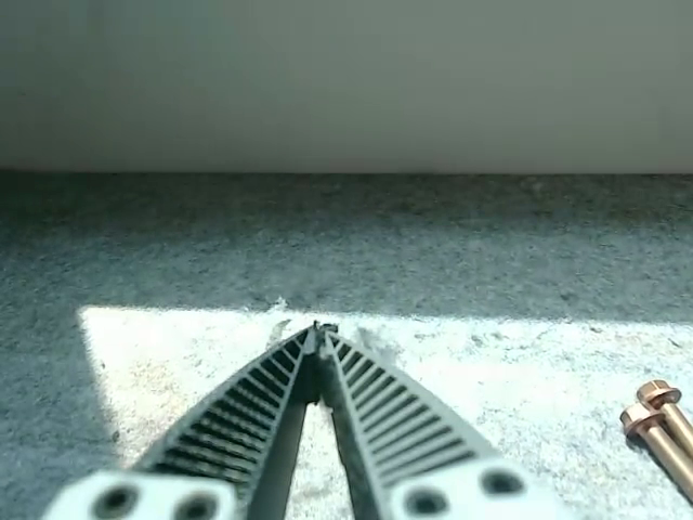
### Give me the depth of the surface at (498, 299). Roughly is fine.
32 centimeters

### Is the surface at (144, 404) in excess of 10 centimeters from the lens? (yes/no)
yes

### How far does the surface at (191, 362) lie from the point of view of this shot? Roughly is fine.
28 centimeters

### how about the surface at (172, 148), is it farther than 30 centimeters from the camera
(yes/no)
yes

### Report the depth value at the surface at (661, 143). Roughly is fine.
43 centimeters

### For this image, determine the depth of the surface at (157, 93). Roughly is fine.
44 centimeters

